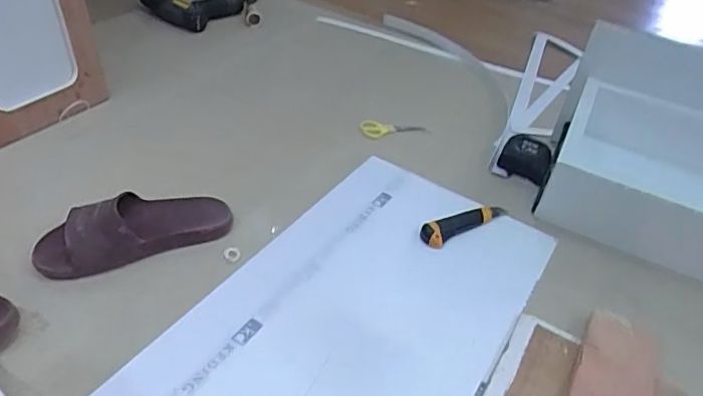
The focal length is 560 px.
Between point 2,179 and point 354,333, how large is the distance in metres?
0.689

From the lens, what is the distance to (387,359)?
646 millimetres

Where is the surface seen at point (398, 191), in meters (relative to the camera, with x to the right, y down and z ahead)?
(0.073, -0.010, 0.885)

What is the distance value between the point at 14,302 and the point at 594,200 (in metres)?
0.764

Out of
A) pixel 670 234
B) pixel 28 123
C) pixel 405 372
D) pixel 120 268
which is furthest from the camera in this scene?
pixel 28 123

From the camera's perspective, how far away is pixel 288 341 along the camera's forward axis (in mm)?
651

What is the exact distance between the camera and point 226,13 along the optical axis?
131.1 centimetres

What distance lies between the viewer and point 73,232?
0.685m

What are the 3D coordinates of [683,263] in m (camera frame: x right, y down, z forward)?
(0.466, 0.092, 0.794)

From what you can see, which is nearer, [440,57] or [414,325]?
[414,325]

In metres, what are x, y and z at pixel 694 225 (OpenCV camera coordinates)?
(0.465, 0.037, 0.766)

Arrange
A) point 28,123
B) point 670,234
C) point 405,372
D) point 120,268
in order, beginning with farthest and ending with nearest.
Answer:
1. point 28,123
2. point 670,234
3. point 120,268
4. point 405,372

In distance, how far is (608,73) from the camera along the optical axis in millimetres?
929

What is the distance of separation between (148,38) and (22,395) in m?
0.866

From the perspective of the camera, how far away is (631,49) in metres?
0.912

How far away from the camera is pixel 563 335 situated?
0.695 metres

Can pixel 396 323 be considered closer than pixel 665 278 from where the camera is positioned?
Yes

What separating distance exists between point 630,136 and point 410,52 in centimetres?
56.8

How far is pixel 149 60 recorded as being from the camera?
1163mm

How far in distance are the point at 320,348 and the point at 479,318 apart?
0.666 ft

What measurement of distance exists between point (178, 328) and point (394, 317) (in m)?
0.254

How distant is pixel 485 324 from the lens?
0.694m

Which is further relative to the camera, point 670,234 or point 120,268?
point 670,234
